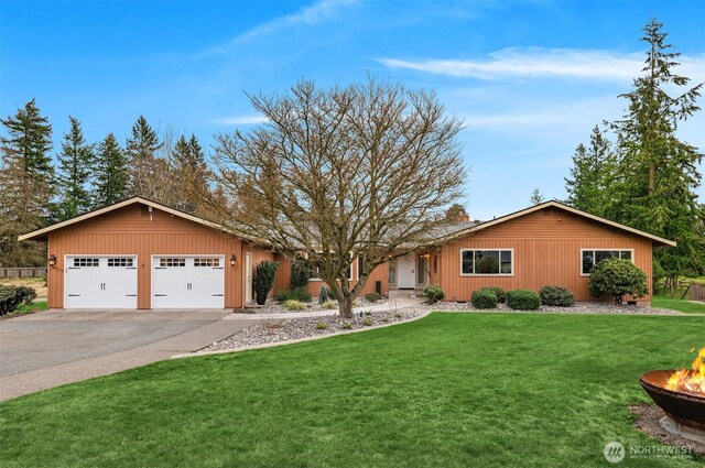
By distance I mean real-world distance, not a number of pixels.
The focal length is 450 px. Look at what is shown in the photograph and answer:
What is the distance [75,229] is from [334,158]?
11.3 m

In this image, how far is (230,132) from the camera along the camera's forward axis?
12648mm

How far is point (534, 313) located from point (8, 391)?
14081 mm

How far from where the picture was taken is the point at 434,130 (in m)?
12.8

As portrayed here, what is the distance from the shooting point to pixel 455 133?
13.2m

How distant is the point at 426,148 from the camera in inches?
511

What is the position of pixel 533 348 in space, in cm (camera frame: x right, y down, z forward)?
(372, 236, 916)

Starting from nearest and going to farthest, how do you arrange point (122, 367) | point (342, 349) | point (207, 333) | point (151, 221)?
point (122, 367)
point (342, 349)
point (207, 333)
point (151, 221)

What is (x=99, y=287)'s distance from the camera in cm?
1686

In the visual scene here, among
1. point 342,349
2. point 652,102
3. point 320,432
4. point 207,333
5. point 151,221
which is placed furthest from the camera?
point 652,102

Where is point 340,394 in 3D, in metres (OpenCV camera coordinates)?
(-0.16, 2.17, 6.02)

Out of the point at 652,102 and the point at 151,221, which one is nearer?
the point at 151,221

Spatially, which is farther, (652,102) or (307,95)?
(652,102)

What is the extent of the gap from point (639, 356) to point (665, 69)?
2660cm

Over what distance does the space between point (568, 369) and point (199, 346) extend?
288 inches

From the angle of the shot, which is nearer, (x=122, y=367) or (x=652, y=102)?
(x=122, y=367)

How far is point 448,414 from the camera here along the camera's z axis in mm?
5262

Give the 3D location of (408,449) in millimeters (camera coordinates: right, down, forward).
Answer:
(539, 2092, 4320)

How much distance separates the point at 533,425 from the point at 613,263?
14816 mm

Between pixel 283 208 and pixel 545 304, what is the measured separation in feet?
36.7

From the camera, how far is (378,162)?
1261cm

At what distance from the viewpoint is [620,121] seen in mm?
29797

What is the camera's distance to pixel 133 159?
4272cm
